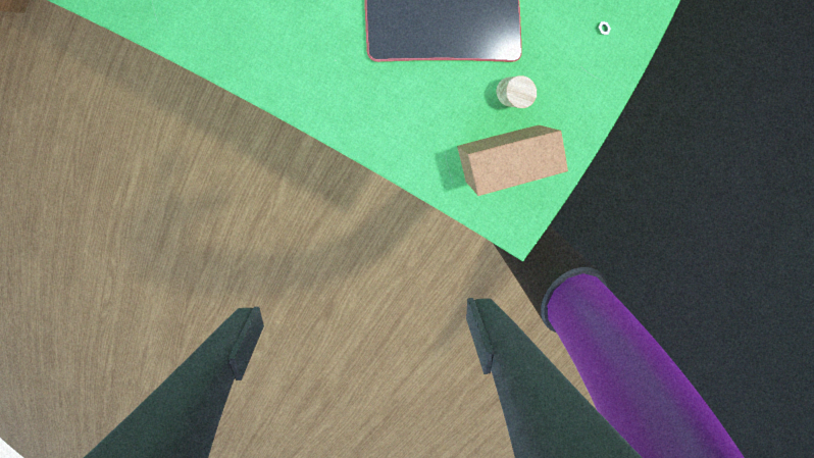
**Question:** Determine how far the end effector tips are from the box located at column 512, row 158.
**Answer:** About 239 mm.

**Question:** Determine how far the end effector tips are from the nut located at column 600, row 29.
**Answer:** About 374 mm.

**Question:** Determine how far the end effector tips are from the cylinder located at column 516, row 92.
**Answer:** About 272 mm.

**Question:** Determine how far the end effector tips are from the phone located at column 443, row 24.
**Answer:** About 296 mm.

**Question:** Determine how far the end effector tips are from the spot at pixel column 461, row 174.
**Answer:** About 277 mm.

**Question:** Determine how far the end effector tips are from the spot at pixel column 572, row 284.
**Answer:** About 331 mm.

